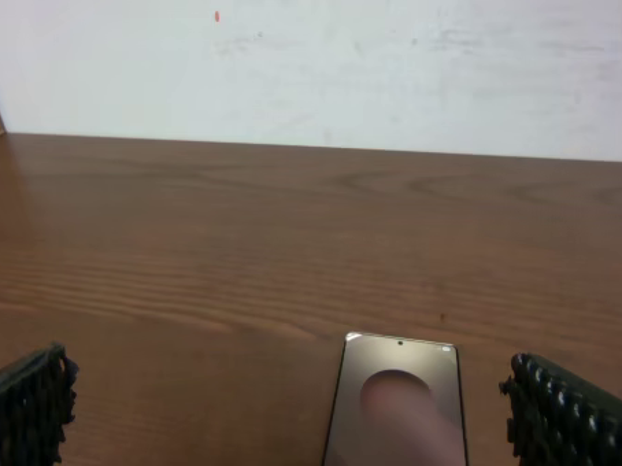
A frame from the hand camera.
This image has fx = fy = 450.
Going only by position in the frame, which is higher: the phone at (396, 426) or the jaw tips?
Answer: the jaw tips
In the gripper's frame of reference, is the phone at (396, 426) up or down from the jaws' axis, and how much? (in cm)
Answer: 15.0 cm down
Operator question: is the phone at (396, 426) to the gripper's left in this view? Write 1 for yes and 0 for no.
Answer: 0
